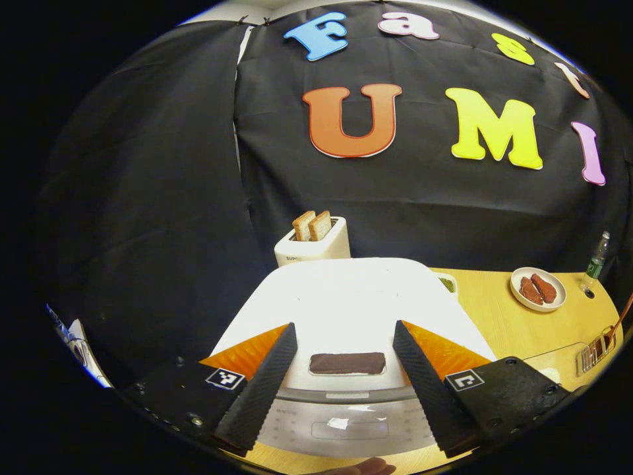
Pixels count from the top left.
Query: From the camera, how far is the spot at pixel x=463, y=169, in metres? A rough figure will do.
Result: 0.50
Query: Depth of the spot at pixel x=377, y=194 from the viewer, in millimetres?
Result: 647
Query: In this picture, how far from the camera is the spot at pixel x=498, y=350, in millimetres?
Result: 233
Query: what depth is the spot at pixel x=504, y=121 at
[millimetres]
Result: 364
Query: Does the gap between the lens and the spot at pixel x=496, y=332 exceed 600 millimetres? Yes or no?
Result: no
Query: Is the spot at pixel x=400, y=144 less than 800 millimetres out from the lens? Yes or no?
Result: yes
